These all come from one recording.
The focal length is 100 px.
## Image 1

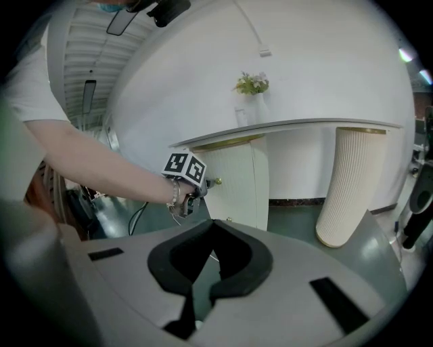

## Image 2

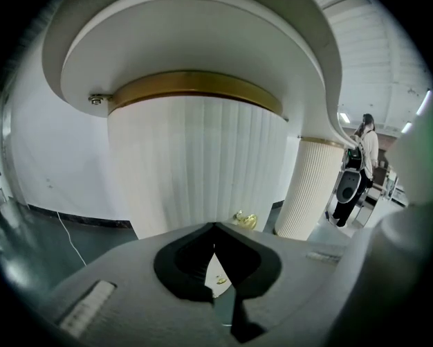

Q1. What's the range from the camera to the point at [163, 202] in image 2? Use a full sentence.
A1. From the look of it, the point at [163, 202] in image 2 is 0.093 meters from the camera.

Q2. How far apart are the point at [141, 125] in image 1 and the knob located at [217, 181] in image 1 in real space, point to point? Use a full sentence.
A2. In the real scene, the point at [141, 125] in image 1 and the knob located at [217, 181] in image 1 are separated by 1.635 meters, point to point.

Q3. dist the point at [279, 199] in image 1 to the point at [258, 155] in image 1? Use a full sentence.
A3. The vector from the point at [279, 199] in image 1 to the point at [258, 155] in image 1 has a length of 0.769 meters.

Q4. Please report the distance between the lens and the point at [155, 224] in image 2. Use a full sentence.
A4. The point at [155, 224] in image 2 sits 0.097 meters from the camera.

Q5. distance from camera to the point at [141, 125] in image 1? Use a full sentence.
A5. The distance between the lens and the point at [141, 125] in image 1 is 1.311 meters.

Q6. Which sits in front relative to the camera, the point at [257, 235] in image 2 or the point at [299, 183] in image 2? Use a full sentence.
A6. When the point at [257, 235] in image 2 and the point at [299, 183] in image 2 are compared by distance to the camera, the closer is the point at [257, 235] in image 2.

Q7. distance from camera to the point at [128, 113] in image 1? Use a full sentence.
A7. The distance between the lens and the point at [128, 113] in image 1 is 1.368 meters.

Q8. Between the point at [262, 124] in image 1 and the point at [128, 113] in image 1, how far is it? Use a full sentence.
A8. A string stretched from the point at [128, 113] in image 1 to the point at [262, 124] in image 1 would measure 2.188 meters.

